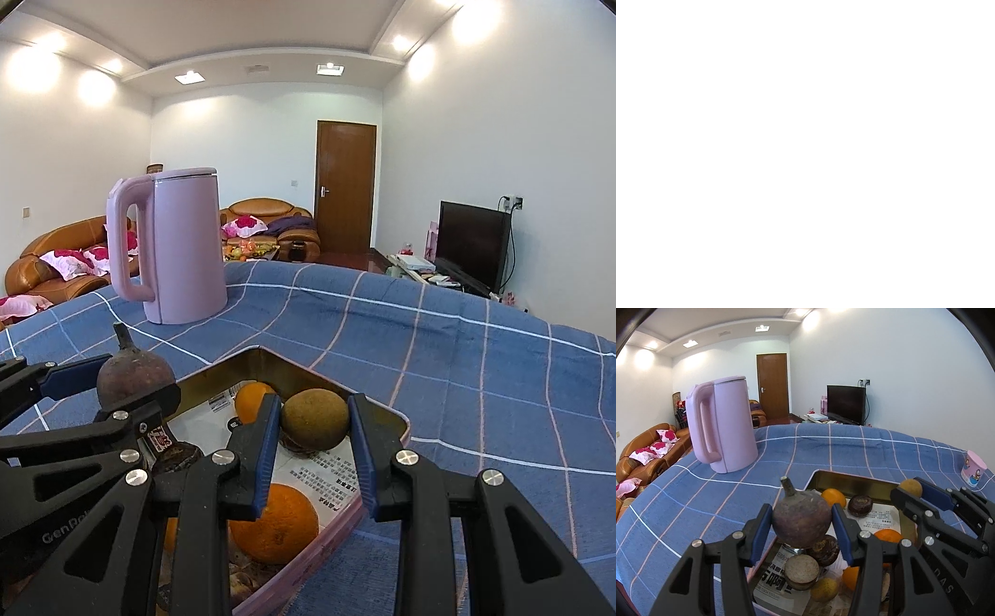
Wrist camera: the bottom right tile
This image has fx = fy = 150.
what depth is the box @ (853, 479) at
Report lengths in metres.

0.210

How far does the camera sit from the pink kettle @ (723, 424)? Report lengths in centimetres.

25.8

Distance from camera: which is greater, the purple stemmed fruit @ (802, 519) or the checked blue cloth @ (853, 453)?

checked blue cloth

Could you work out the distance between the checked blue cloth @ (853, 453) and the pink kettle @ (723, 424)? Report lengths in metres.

0.304

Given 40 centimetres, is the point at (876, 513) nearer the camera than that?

Yes

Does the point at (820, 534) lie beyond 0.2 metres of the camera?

No

